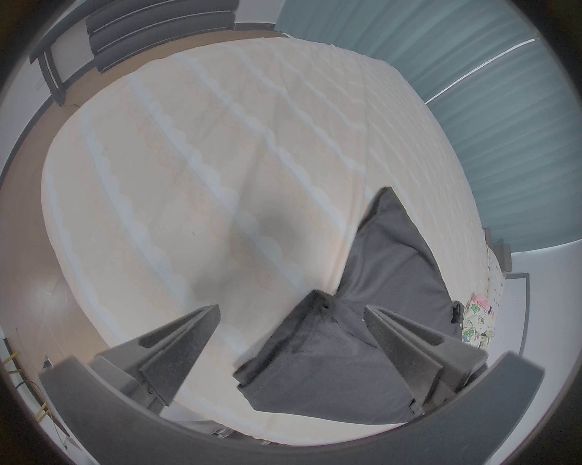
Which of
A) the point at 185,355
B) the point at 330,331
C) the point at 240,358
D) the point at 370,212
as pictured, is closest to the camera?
the point at 185,355

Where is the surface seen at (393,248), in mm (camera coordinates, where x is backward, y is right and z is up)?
(-190, 140, -22)

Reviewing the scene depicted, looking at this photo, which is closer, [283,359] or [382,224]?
[283,359]

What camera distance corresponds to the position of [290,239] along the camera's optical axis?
0.480ft

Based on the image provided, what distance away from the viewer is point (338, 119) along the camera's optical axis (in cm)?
20.8

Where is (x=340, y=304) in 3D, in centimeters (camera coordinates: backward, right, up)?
(-13.8, 4.7, -6.8)

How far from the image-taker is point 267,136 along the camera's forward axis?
0.511 feet

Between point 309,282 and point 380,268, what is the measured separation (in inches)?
3.77

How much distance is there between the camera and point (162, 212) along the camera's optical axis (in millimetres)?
108

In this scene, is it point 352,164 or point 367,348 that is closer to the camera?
point 367,348

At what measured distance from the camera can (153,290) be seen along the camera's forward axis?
0.096m

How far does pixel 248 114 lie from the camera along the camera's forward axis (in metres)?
0.152

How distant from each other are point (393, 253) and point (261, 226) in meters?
0.175

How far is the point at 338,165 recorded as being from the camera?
185 mm

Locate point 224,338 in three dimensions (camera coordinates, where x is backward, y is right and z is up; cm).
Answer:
(-11.1, -5.5, -8.9)

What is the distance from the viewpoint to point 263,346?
116 millimetres

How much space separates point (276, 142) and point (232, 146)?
0.161 feet

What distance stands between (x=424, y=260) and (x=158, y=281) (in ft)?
1.204

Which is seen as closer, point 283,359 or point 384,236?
point 283,359

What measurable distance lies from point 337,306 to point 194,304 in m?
0.125

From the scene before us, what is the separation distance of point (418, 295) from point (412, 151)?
319 millimetres

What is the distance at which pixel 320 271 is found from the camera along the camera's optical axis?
15.2 centimetres

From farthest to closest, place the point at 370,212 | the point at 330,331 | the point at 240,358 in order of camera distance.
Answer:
the point at 370,212 → the point at 330,331 → the point at 240,358
